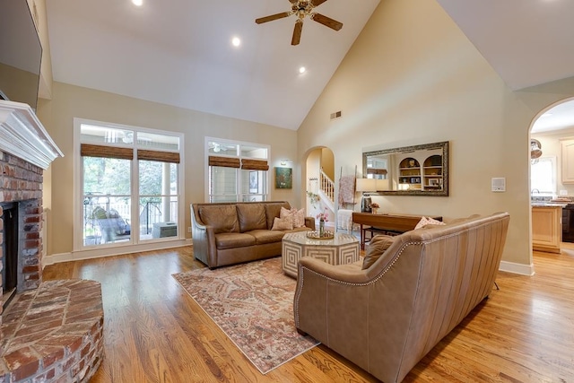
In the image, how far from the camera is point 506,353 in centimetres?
187

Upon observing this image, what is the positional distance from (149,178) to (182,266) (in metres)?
2.16

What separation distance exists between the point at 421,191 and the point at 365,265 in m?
3.65

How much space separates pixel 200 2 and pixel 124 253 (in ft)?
15.0

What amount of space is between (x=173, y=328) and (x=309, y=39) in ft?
18.1

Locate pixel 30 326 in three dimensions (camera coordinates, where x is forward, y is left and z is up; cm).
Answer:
(162, 165, -87)

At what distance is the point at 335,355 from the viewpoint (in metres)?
1.84

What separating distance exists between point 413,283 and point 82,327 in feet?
6.66

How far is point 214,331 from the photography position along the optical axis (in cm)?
218

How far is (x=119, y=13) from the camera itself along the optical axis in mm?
3756

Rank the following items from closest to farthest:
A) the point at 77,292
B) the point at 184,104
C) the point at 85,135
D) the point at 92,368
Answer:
the point at 92,368 < the point at 77,292 < the point at 85,135 < the point at 184,104

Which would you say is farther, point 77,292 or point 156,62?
point 156,62

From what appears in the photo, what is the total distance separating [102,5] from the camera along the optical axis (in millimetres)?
3611

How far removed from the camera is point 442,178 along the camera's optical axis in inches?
173

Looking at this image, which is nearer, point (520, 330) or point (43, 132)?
point (43, 132)

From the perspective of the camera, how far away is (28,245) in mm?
2291

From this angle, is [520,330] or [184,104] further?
[184,104]

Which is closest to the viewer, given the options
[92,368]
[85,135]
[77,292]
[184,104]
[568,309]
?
[92,368]

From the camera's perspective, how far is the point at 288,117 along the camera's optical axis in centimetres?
702

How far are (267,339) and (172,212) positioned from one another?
4201 mm

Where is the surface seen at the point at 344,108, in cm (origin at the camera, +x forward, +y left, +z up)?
(606, -139, 201)

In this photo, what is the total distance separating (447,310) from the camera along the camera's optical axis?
1.79 metres

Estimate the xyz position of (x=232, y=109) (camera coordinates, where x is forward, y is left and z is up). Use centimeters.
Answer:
(605, 131, 196)
